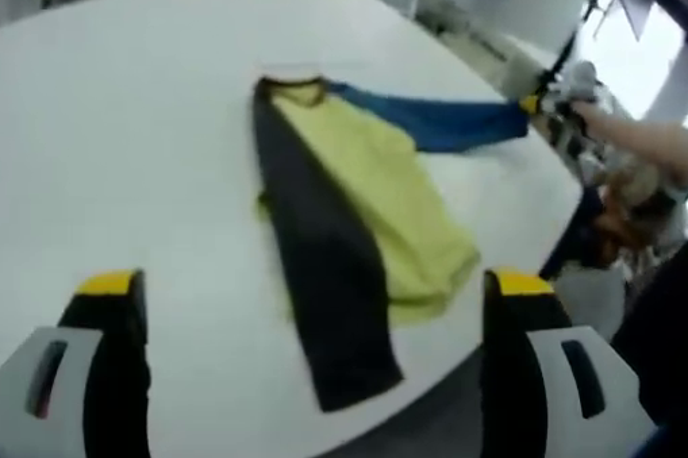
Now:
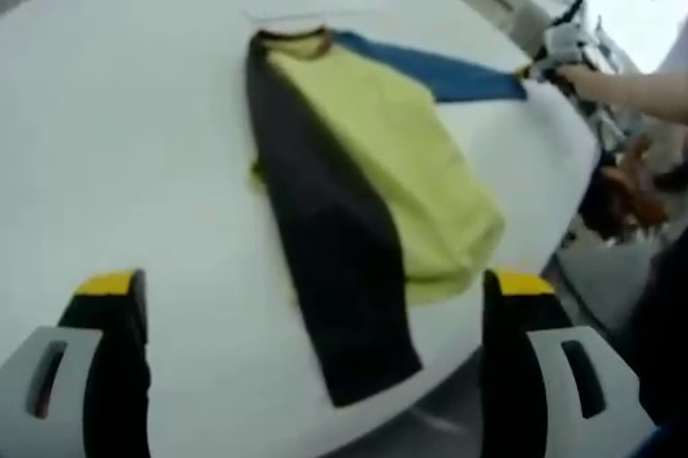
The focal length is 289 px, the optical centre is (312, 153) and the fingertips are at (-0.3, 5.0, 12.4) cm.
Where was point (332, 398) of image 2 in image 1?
[320, 404]
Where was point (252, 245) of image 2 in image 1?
[254, 267]
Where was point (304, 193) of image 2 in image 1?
[304, 224]
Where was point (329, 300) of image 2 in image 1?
[321, 316]
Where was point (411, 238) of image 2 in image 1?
[394, 265]
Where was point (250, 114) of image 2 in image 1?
[256, 149]
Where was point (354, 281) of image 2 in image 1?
[344, 300]
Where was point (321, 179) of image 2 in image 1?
[317, 211]
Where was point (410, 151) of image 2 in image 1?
[393, 192]
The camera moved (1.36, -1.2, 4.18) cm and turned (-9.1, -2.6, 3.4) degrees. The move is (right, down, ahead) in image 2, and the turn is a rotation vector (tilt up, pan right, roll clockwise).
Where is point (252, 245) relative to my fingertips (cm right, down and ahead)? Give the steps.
Match in image 1: (254, 267)
Lens distortion: too large to triangulate
Depth by eye: about 25.4 cm
Right of the camera: about -5.6 cm
Down from the camera: about 8.5 cm
From the fingertips = (right, down, depth) - fingertips = (-5.6, 8.5, 25.4) - (-0.3, 5.0, 12.4) = (-5.3, 3.5, 13.0) cm
Would the fingertips close on that exact spot? no
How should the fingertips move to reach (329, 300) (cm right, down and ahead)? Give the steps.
Match in image 1: (321, 316)
Lens distortion: too large to triangulate
Depth by eye: about 22.4 cm
Right of the camera: about 1.4 cm
Down from the camera: about 12.6 cm
From the fingertips = (right, down, depth) - fingertips = (1.4, 12.6, 22.4) - (-0.3, 5.0, 12.4) = (1.7, 7.6, 10.0) cm
Would the fingertips close on that exact spot? no
